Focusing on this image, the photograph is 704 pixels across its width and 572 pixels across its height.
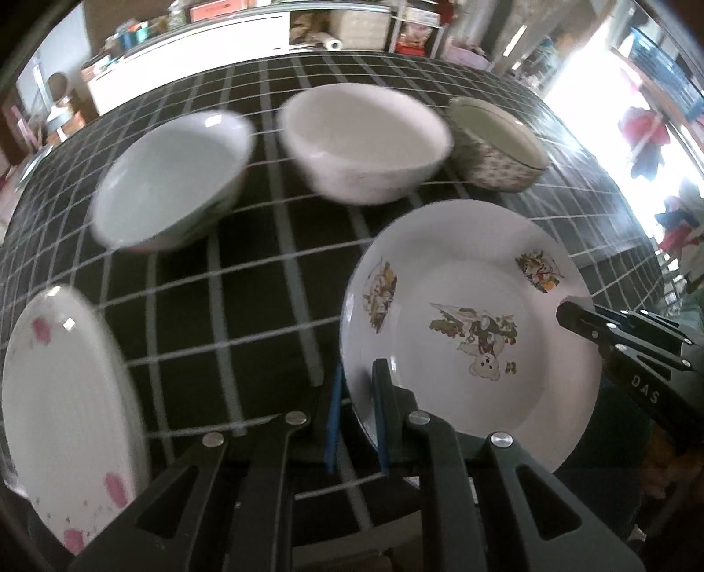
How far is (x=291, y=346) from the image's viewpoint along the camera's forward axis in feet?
0.484

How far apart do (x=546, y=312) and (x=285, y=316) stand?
7.05 inches

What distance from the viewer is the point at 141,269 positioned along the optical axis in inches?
5.88

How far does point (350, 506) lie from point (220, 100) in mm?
411

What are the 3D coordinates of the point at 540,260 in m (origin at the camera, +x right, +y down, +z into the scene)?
(0.132, -0.024, 0.159)

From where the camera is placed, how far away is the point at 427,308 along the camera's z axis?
158 millimetres

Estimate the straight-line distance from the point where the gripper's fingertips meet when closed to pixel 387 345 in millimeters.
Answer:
23

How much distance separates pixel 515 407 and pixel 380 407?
0.373 feet

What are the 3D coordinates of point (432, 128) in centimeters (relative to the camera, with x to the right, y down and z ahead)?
(5.4, -11.7, 15.9)

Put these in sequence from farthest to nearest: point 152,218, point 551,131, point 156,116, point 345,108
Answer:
point 551,131
point 156,116
point 345,108
point 152,218

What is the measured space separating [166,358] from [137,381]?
0.097 ft

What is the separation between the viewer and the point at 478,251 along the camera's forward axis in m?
0.166

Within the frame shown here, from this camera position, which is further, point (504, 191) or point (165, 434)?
point (504, 191)

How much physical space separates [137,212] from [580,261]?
1.318 feet

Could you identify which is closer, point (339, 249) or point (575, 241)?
point (339, 249)

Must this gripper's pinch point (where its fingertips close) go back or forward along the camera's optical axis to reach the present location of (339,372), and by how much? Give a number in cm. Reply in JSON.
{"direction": "back", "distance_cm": 2.3}

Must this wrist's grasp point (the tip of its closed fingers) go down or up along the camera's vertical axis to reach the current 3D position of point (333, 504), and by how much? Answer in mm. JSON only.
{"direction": "down", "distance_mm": 81}

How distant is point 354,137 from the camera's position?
176 mm

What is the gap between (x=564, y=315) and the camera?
0.479 feet

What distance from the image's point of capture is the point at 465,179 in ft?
0.703

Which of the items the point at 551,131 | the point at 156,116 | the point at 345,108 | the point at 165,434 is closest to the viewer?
the point at 165,434

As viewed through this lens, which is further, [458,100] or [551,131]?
[551,131]

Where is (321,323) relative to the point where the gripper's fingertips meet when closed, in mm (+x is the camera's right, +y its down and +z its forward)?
(-20, -18, 25)

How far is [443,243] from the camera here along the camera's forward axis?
0.160 metres

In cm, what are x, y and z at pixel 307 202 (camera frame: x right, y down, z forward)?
(-3.5, -6.8, 18.8)

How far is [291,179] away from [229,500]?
20.5 centimetres

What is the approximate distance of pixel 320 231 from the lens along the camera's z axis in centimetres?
17.9
